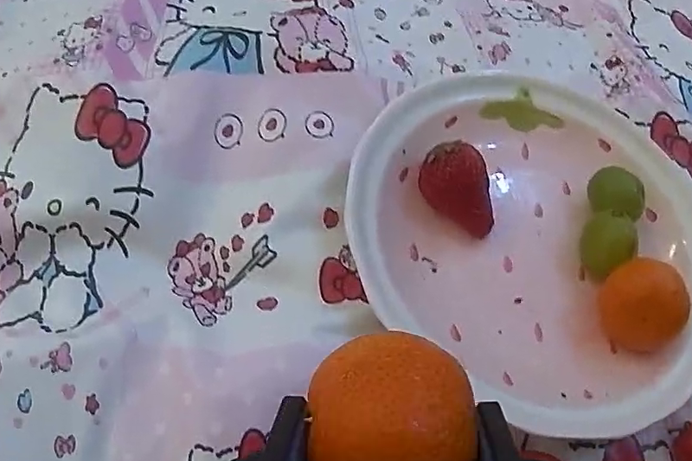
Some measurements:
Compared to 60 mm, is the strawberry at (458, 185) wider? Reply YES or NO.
NO
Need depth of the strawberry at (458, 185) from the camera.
Relative to the camera, the strawberry at (458, 185) sits at a depth of 23.8 cm.
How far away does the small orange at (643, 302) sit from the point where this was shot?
The small orange at (643, 302) has a depth from the camera of 21.7 cm.
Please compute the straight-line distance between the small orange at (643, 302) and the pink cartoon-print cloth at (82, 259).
The actual distance between the small orange at (643, 302) and the pink cartoon-print cloth at (82, 259) is close to 24.9 cm.
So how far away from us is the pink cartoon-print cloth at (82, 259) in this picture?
The z-distance from the camera to the pink cartoon-print cloth at (82, 259) is 20.9 cm.
